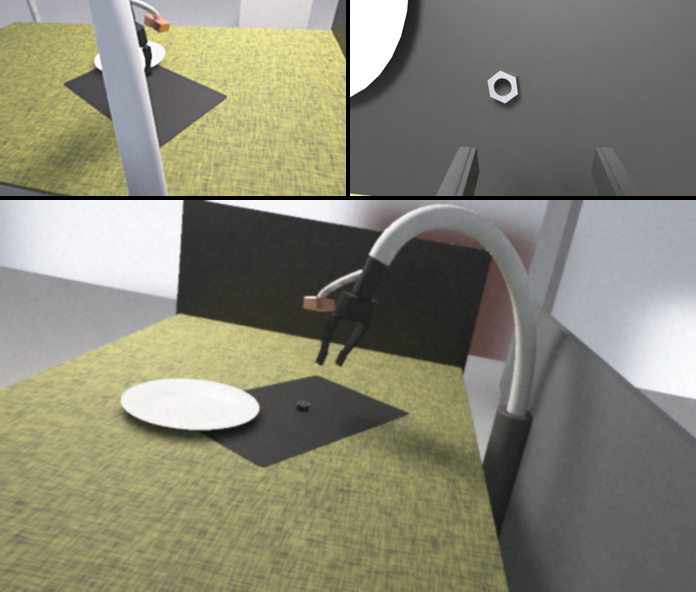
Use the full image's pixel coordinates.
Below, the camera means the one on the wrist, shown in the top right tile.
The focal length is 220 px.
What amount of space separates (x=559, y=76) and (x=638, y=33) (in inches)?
2.84

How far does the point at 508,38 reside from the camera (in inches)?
7.76

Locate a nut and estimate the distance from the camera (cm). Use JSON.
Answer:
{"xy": [497, 91], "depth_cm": 20.1}

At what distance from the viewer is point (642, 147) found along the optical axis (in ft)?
0.658

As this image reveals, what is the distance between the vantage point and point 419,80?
221 mm

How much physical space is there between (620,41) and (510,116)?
0.389 feet

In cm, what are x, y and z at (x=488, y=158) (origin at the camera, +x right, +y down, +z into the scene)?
(-3.6, 6.3, 23.0)

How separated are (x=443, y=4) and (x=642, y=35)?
0.175 m

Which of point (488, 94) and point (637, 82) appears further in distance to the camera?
point (488, 94)

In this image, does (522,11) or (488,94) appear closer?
(522,11)

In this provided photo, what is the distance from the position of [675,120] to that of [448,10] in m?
0.223

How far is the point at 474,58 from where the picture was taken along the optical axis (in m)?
0.206

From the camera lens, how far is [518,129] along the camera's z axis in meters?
0.216

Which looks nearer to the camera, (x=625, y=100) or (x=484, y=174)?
(x=625, y=100)

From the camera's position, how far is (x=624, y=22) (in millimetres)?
179

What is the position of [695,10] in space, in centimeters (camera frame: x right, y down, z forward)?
(13.3, -6.7, 16.9)

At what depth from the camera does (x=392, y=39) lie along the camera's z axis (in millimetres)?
197

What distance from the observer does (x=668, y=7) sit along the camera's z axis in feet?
0.562
